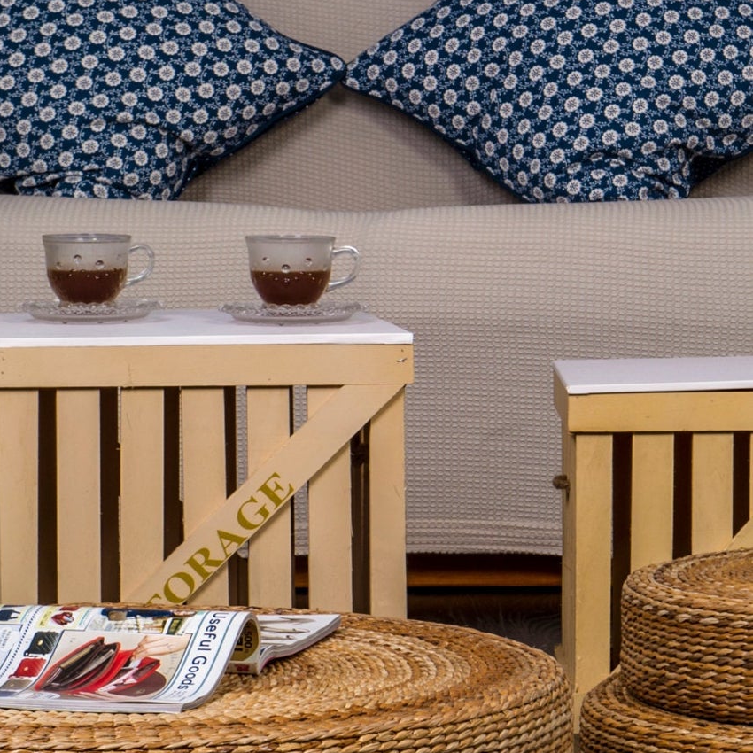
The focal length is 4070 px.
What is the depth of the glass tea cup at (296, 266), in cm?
359.9
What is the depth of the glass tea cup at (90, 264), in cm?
362.0
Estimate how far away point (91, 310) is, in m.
3.622
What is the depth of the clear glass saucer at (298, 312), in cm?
360.0
